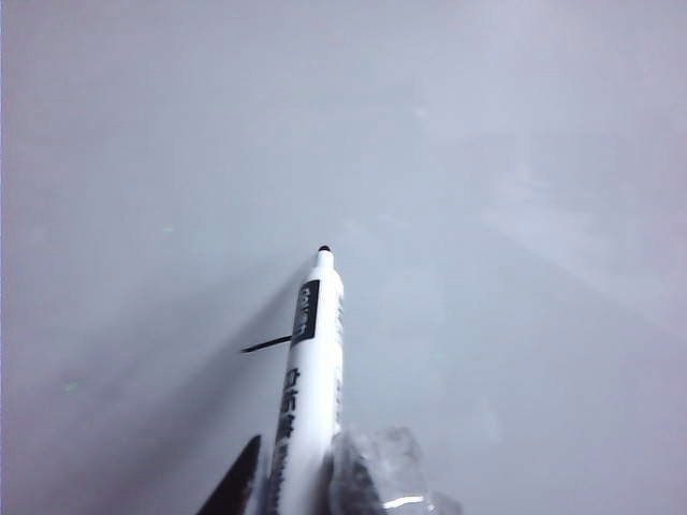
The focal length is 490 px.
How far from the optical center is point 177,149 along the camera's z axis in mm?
203

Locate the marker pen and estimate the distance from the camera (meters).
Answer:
(309, 376), 0.117 meters

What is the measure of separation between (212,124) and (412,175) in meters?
0.085

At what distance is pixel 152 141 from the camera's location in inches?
7.99

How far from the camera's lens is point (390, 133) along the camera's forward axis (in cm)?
19.6

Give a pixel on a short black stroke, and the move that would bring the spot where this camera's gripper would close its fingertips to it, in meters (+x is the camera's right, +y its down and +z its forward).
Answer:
(265, 346), offset (-0.029, 0.003, 0.123)

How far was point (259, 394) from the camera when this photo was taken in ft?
0.738

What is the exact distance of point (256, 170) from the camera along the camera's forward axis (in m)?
0.204

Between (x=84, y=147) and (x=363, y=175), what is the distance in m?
0.116

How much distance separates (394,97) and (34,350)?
19.3 cm

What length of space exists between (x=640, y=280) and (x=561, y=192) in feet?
0.160

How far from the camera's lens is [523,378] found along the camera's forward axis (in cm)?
21.5

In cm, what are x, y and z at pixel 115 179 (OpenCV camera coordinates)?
(-9.8, -3.2, 20.6)

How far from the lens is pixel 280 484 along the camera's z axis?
0.095 m

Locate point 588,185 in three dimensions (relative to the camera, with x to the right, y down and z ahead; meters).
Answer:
(0.093, -0.028, 0.191)

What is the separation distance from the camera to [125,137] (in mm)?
203
